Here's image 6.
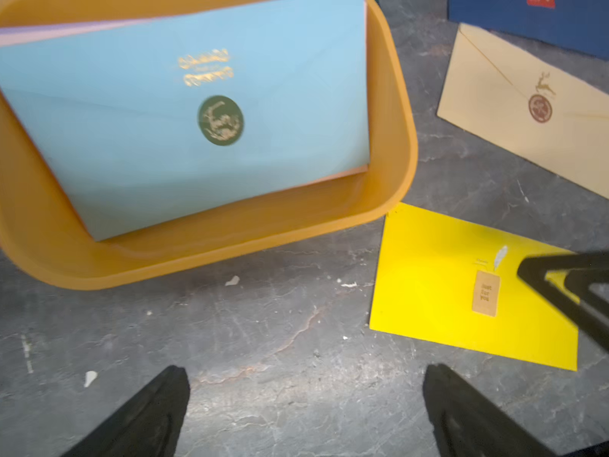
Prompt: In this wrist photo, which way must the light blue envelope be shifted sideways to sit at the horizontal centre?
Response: right

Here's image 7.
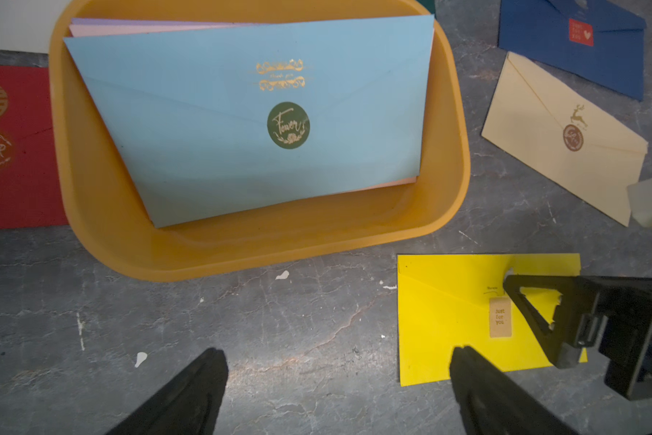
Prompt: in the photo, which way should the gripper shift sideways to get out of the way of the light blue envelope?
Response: right

